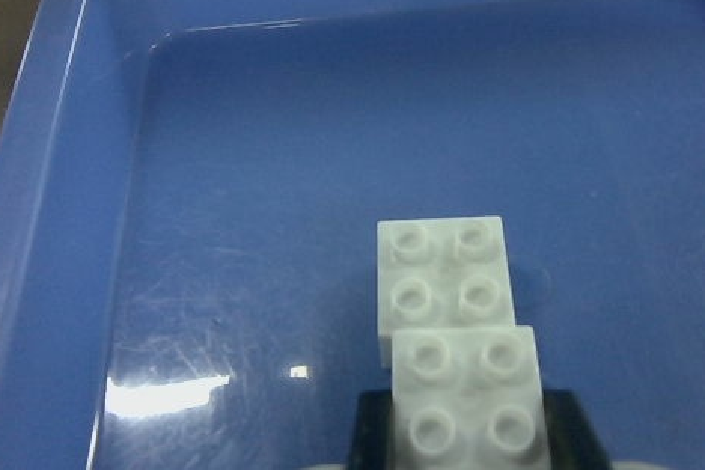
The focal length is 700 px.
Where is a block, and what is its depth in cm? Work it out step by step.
Position in the image: (467, 396)
Endpoints: (396, 415), (543, 410)
Span in the image = √((543 - 396)² + (415 - 410)²) = 147 px
Actual span ≈ 3.0 cm
Distance from the camera = focal length · actual span / span in the image = 700 · 3.0 / 147 = 14.3 cm
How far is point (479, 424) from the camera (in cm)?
14.4
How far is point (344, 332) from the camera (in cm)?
18.1
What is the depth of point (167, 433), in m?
0.17
